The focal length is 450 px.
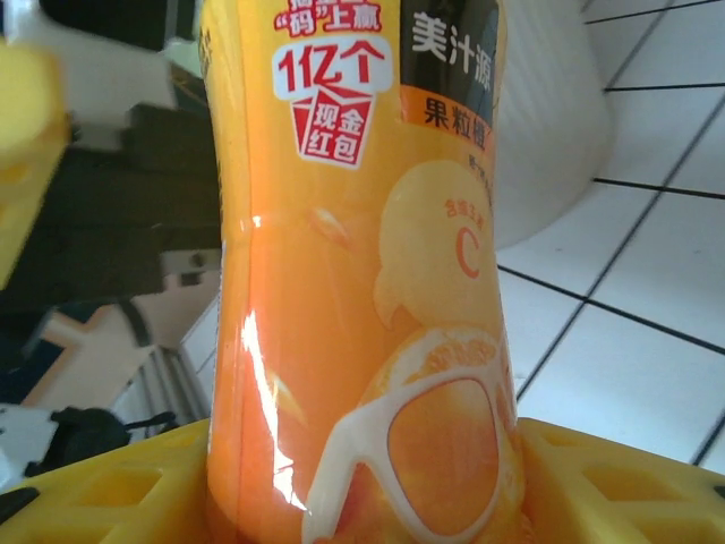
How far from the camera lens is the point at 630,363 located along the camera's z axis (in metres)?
0.270

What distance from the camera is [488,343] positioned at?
2.59 inches

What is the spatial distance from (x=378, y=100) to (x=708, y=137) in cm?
36.4

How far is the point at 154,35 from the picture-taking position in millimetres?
161

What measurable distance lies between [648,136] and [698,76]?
0.206 ft

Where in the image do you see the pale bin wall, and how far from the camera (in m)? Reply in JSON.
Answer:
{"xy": [544, 136], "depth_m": 0.314}

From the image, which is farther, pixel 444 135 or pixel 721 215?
pixel 721 215

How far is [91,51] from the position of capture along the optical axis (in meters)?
0.160

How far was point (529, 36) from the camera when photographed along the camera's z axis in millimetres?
271

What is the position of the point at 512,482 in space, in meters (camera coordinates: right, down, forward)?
(0.022, 0.030, 0.065)

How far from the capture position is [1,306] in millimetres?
124

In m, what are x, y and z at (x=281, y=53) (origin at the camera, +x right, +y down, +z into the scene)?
(-0.011, -0.031, 0.062)

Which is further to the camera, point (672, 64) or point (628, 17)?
point (628, 17)

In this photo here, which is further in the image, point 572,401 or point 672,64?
point 672,64

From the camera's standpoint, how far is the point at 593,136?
1.121 feet

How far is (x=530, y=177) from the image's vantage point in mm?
330

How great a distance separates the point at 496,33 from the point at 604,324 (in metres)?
0.267

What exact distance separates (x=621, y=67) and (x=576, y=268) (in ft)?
0.727
